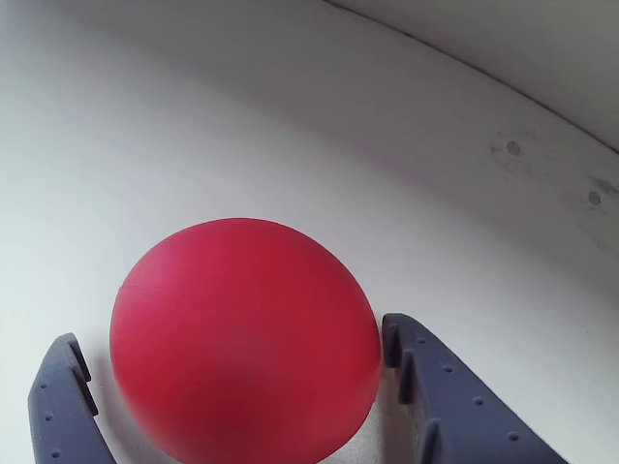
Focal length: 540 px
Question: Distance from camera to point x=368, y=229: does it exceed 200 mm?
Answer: no

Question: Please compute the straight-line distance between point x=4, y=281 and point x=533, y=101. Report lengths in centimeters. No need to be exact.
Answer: Best guess: 20 cm.

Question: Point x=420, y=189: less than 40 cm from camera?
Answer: yes

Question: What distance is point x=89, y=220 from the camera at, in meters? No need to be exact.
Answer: I'd say 0.16 m.

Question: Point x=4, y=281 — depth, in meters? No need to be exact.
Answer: Looks like 0.15 m.

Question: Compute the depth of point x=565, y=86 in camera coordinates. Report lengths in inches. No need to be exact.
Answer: Approximately 6 in.

